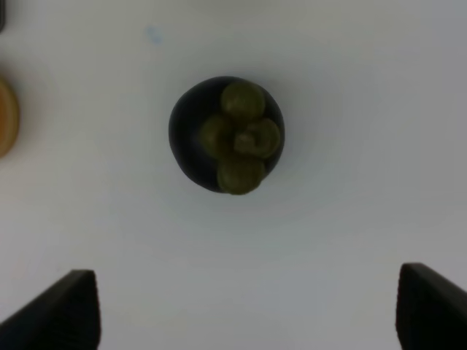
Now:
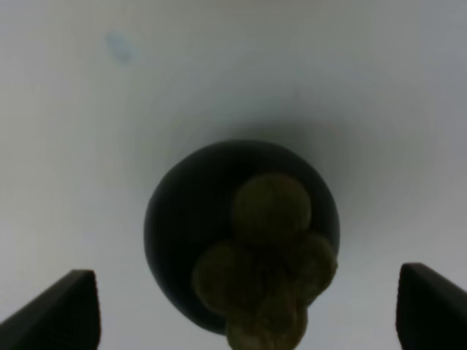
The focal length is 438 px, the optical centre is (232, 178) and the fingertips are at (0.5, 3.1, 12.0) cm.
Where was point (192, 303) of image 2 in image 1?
[193, 159]
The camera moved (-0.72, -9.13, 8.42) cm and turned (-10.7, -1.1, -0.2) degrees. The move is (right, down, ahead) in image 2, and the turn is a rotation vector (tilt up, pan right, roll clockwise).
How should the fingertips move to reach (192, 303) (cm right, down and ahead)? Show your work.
Match in image 1: (193, 159)
Lens distortion: small
With the camera's turn undone = (193, 159) rotated by (10.7, 1.1, 0.2) degrees = (201, 75)
Parallax in y = 75 − 303 = -228 px
Pixels from centre = 75 − 178 = -103 px
Depth = (focal length × move down − pixels from centre × move ahead) ÷ parallax = (438 × (-9.13) − (-103) × 8.42) ÷ (-228) = (-3998.94 − (-867.26)) ÷ (-228) = -3131.68 ÷ (-228) = 13.7 cm
Right of the camera = (x − centre x) × depth ÷ focal length = (192 − 232) × 13.7 ÷ 438 = -1.3 cm
Down from the camera = (y − centre y) × depth ÷ focal length = (303 − 178) × 13.7 ÷ 438 = 3.9 cm
From the fingertips = (right, down, depth) − fingertips = (-1.3, 3.9, 13.7) − (0.5, 3.1, 12.0) = (-1.8, 0.8, 1.7) cm
Is that point where the fingertips would close? maybe
